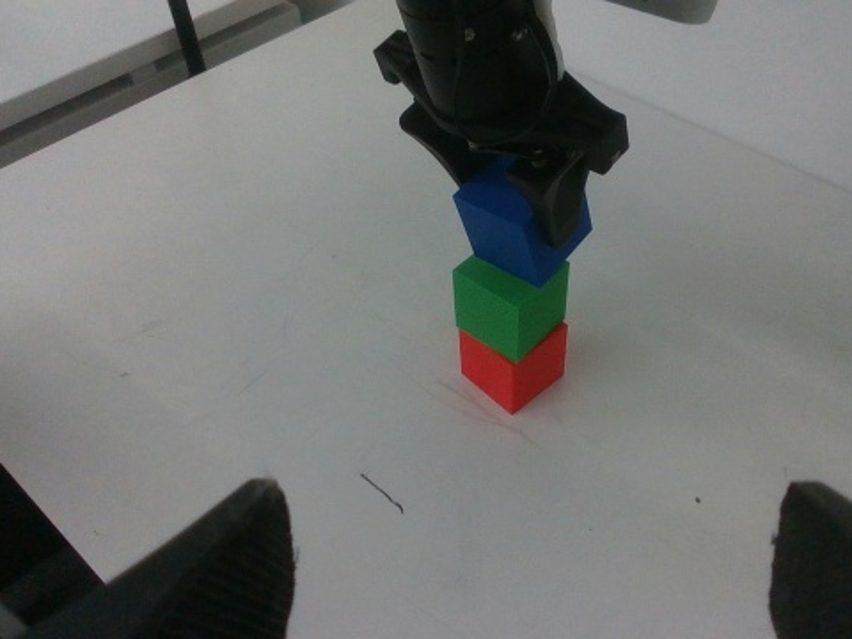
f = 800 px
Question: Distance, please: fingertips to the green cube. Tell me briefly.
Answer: About 33.8 cm from the green cube.

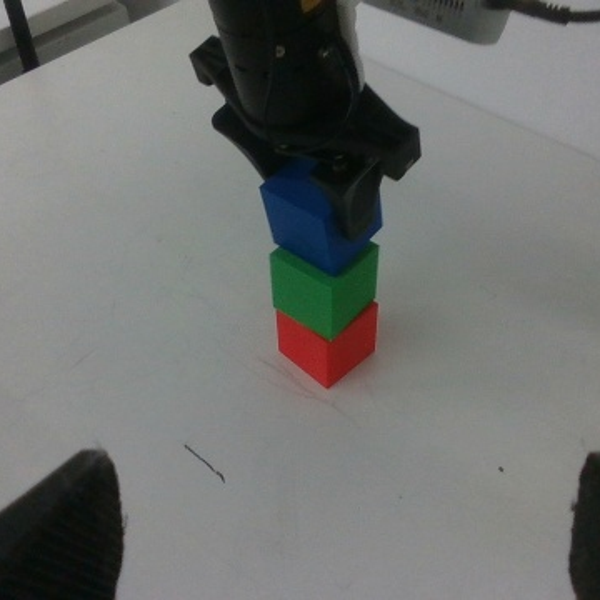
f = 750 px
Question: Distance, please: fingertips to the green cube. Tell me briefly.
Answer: About 34.5 cm from the green cube.

